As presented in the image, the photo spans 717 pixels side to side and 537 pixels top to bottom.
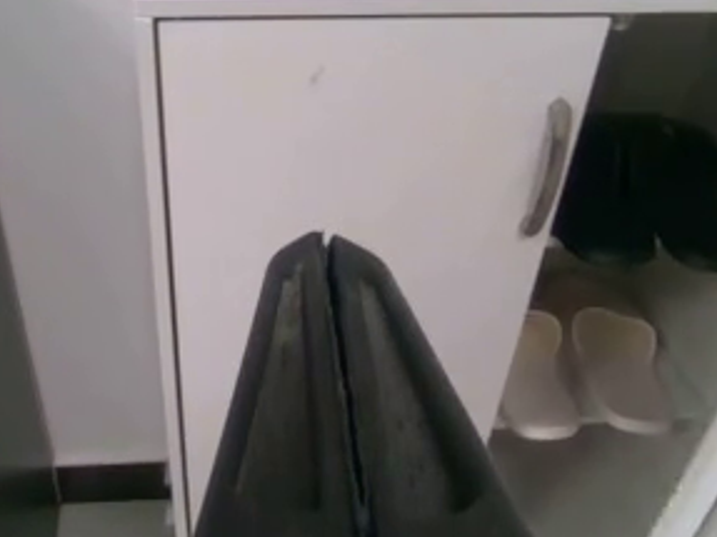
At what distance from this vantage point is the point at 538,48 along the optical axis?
411mm

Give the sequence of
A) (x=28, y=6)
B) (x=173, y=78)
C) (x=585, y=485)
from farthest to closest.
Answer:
(x=585, y=485) > (x=28, y=6) > (x=173, y=78)

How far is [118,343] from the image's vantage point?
0.761 metres

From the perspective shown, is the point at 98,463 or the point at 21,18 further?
the point at 98,463

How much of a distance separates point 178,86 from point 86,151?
0.290 meters

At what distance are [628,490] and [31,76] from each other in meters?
0.635

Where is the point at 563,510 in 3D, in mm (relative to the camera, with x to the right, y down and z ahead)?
(191, 232, 796)

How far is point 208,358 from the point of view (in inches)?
19.76

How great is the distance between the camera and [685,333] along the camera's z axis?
691 millimetres

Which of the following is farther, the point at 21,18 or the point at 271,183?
the point at 21,18

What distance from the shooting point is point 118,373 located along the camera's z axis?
0.785 m

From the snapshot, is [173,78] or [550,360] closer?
[173,78]

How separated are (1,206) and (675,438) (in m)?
0.593

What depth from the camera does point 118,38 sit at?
0.596m

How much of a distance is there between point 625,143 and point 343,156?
26.2cm

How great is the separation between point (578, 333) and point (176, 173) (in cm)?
41.1

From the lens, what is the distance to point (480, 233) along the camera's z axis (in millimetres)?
469

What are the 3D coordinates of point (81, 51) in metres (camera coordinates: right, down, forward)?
(-0.209, -0.163, 0.595)

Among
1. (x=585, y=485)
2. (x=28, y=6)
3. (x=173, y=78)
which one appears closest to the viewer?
(x=173, y=78)

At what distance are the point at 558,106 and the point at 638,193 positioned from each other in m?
0.172

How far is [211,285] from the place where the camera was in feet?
1.518

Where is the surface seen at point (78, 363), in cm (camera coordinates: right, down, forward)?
(-27.6, 9.3, 76.9)

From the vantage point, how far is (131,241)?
2.286ft
